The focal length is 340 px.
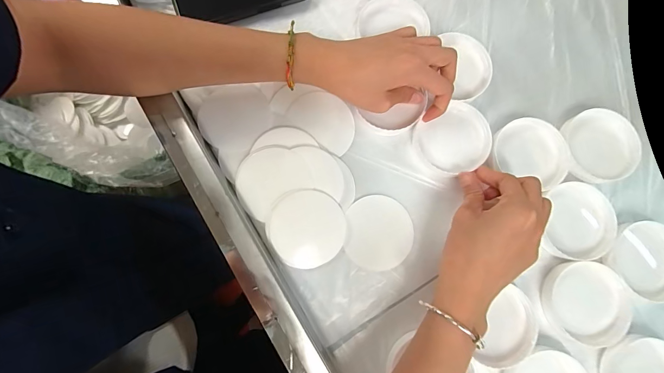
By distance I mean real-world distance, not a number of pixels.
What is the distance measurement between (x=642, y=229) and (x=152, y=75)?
485 mm

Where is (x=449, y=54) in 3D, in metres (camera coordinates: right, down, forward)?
(0.116, -0.130, 0.330)

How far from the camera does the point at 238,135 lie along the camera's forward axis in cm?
33.8

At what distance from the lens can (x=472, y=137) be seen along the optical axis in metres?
0.351

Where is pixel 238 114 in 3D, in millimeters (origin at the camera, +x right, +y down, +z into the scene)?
(-95, -74, 343)

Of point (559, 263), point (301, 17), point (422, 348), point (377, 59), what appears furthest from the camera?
point (301, 17)

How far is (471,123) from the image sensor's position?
353 mm

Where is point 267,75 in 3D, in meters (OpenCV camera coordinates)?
(-0.059, -0.101, 0.304)

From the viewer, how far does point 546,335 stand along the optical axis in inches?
12.97

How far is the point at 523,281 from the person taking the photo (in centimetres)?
34.4

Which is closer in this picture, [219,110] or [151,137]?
[219,110]

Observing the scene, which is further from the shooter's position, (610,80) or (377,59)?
(610,80)

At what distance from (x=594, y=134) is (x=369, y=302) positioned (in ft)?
0.992

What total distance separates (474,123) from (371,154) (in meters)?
0.114

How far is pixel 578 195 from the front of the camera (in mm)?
341

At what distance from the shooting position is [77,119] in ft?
2.317

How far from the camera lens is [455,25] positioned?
384 millimetres

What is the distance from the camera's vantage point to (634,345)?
322 mm

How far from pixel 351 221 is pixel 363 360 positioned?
0.426 feet

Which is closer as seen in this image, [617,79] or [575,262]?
[575,262]

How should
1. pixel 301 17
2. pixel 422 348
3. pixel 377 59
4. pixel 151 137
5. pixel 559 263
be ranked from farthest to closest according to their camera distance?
1. pixel 151 137
2. pixel 301 17
3. pixel 559 263
4. pixel 377 59
5. pixel 422 348

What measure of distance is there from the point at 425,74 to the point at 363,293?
0.216 meters

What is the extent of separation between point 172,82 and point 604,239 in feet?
1.429
